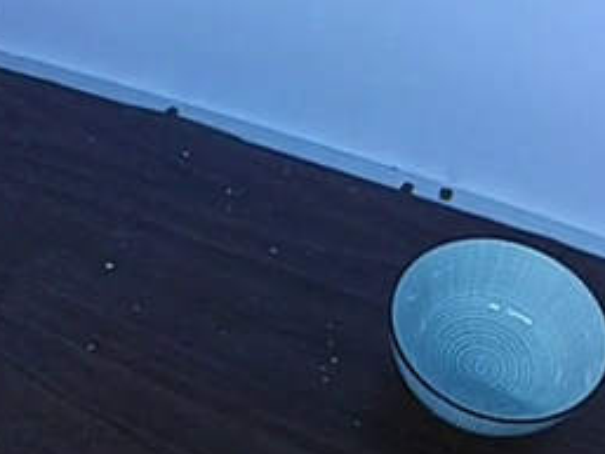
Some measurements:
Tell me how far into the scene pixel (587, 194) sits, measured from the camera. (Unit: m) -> Around 0.502 m.
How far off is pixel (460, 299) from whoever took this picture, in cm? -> Approximately 41.3 cm.
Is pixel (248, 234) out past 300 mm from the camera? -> yes
